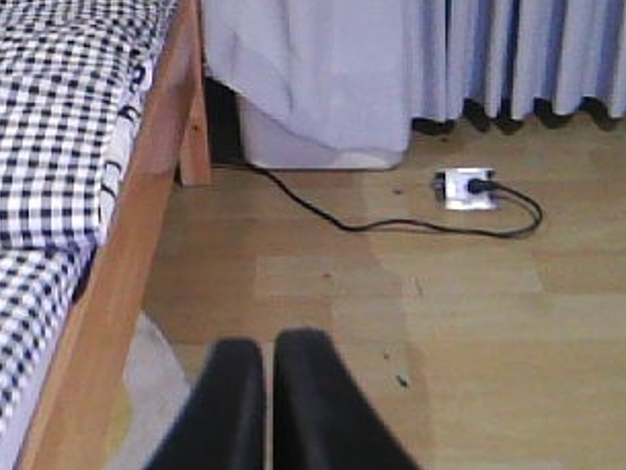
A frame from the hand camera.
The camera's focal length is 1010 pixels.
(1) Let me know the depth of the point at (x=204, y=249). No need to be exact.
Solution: Maybe 1.86 m.
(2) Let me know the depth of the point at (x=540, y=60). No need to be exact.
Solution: Maybe 2.16 m.
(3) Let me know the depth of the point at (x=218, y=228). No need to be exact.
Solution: Maybe 1.92 m.
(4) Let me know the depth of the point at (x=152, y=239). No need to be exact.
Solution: Maybe 1.42 m.
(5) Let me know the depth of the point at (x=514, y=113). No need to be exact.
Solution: Maybe 2.18 m.
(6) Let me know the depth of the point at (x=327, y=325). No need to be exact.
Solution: Maybe 1.67 m.
